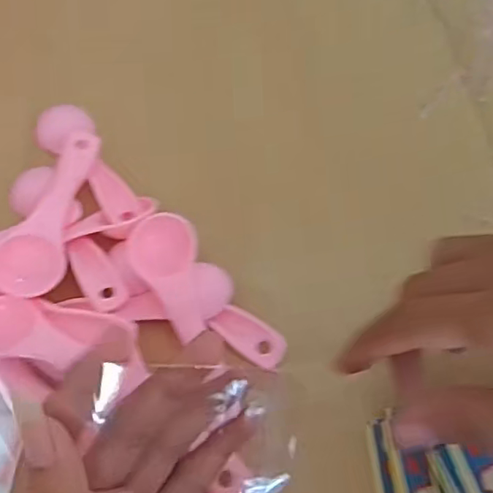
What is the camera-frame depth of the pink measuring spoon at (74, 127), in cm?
34.7
